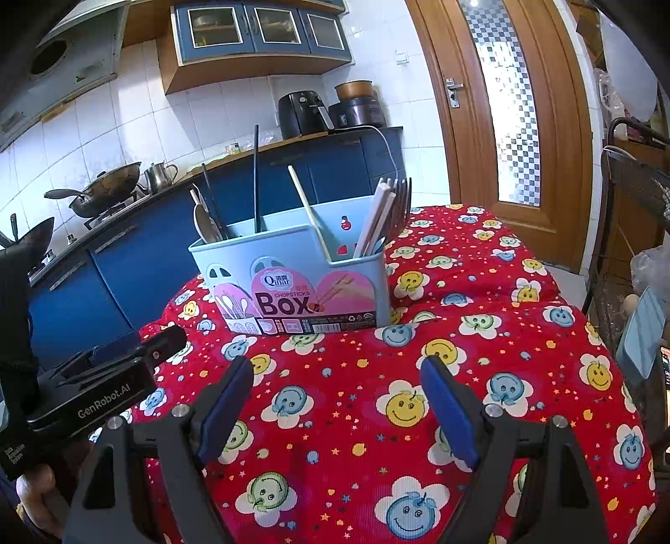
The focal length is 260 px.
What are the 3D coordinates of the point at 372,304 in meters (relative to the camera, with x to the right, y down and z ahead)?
(0.032, 0.012, 0.225)

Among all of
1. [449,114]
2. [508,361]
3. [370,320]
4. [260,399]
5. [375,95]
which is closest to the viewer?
[508,361]

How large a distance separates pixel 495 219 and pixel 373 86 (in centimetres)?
143.4

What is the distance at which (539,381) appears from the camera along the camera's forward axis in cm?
13.3

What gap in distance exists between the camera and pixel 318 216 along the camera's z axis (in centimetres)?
24.8

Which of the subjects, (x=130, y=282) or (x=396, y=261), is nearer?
(x=396, y=261)

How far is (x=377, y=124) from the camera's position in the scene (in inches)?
48.46

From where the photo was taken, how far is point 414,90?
108.9cm

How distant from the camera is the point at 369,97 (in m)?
1.155

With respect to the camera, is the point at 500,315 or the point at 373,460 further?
the point at 500,315

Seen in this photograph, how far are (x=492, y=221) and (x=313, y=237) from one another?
34.0cm

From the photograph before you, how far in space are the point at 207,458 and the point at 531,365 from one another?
205 mm

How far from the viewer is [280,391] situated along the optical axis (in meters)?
0.193

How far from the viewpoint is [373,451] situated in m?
0.134

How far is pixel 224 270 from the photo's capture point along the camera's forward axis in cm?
23.0

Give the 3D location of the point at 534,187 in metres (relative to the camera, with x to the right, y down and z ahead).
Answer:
(1.048, -0.548, 0.976)

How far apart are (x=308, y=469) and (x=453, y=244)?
31.7 centimetres

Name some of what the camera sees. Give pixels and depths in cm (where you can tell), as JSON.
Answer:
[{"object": "spoon", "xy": [204, 222], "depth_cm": 24.9}, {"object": "light blue utensil box", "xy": [293, 276], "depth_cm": 21.6}, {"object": "black chopstick", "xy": [255, 181]}, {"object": "red smiley-flower tablecloth", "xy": [482, 377], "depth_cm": 15.5}]
